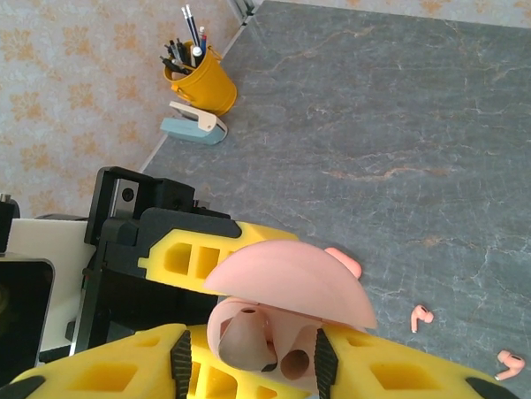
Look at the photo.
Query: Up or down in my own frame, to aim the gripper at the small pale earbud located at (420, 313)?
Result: For pointing at the small pale earbud located at (420, 313), the required vertical shift in the gripper frame is down.
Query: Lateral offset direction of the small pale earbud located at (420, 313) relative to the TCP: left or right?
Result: It's right for the small pale earbud located at (420, 313).
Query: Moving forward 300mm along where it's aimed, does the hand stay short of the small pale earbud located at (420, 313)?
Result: No
